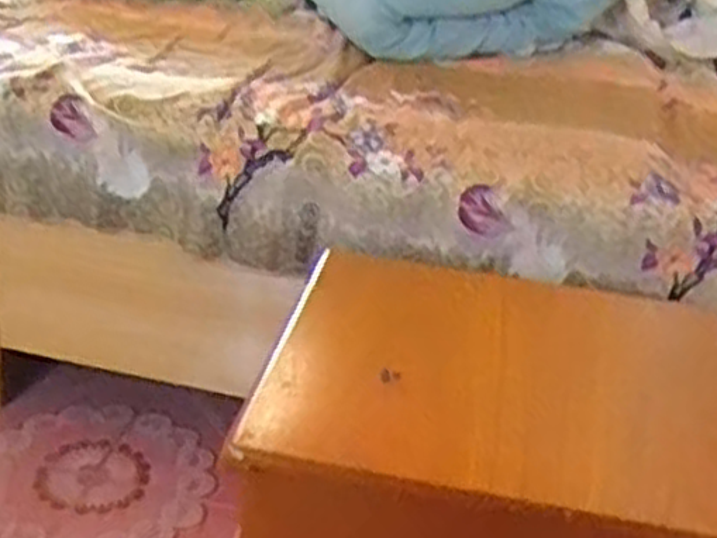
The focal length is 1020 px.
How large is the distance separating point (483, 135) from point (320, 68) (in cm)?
32.9

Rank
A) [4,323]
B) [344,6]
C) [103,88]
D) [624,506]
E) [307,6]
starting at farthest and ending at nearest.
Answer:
1. [307,6]
2. [344,6]
3. [4,323]
4. [103,88]
5. [624,506]

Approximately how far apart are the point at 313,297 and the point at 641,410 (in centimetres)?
33.2

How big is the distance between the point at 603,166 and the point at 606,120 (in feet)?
0.560

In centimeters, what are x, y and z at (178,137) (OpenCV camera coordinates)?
(-24.4, -17.8, 136.1)

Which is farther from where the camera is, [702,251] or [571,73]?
[571,73]

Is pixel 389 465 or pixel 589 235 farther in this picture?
pixel 589 235

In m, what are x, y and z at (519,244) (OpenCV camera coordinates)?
(0.204, -0.031, 1.301)

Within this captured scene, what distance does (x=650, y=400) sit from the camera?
90.7 centimetres

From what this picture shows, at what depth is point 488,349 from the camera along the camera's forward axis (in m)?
0.951

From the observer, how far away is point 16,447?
5.119 feet

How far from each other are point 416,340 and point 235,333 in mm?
601

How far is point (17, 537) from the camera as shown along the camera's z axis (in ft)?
4.596

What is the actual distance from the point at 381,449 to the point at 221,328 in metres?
0.710

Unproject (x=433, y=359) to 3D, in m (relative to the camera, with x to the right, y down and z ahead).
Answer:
(0.068, 0.083, 0.935)

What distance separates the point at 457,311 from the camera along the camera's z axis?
100.9 cm

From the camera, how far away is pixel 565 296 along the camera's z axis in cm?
106.9

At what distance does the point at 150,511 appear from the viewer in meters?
1.440

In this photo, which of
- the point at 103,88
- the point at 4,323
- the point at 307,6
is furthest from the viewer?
the point at 307,6

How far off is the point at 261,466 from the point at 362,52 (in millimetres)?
1003

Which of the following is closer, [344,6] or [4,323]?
[4,323]

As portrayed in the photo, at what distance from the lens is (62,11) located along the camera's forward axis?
5.766 feet

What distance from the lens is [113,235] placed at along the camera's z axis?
1434 millimetres
